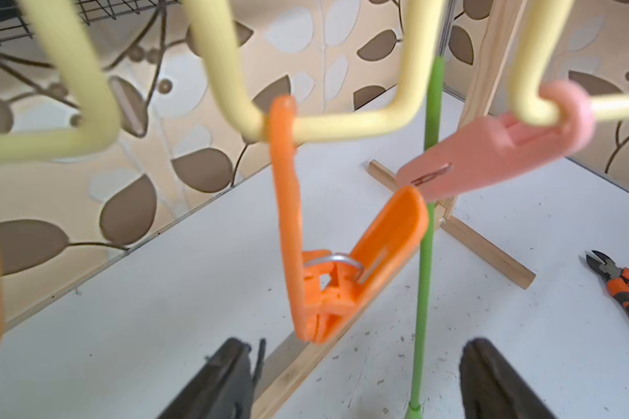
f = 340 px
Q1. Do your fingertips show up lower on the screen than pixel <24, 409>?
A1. no

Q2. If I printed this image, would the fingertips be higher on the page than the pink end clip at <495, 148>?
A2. no

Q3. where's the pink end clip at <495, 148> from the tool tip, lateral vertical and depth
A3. 3.3 centimeters right; 5.4 centimeters up; 1.2 centimeters forward

